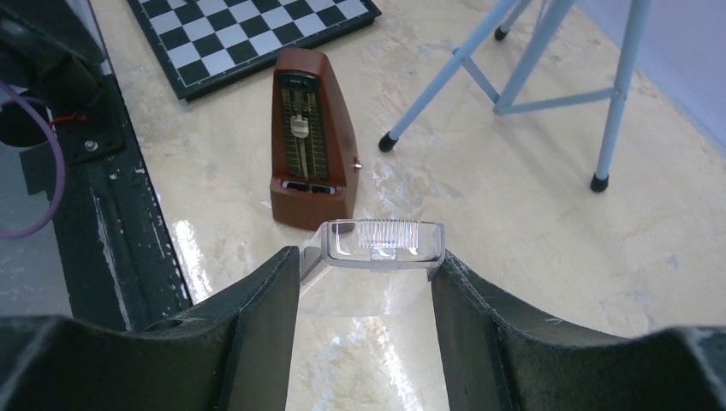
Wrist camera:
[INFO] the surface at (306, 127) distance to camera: 0.313 meters
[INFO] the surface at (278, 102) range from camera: 0.304 meters
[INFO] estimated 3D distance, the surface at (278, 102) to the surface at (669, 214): 0.497 meters
